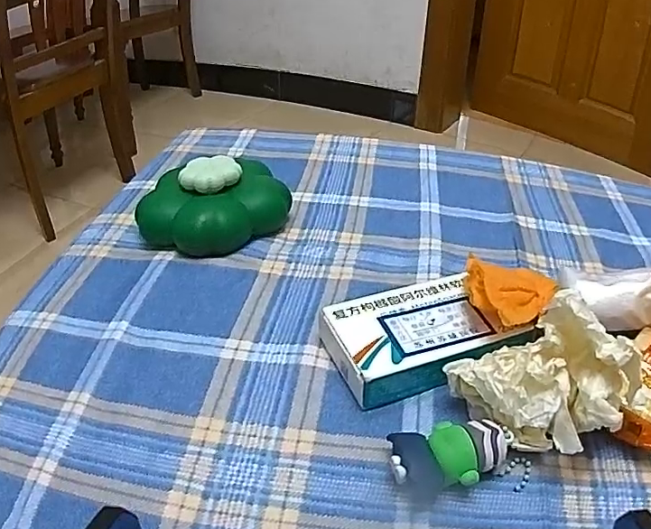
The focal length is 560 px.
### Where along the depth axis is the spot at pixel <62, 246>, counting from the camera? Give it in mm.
1402

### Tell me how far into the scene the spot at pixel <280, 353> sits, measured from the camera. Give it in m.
0.258

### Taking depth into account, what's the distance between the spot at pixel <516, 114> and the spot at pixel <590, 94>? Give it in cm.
32.3

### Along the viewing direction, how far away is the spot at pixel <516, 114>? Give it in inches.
81.6

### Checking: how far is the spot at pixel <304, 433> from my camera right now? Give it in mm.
220

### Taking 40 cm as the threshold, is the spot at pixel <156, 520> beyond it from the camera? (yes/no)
No

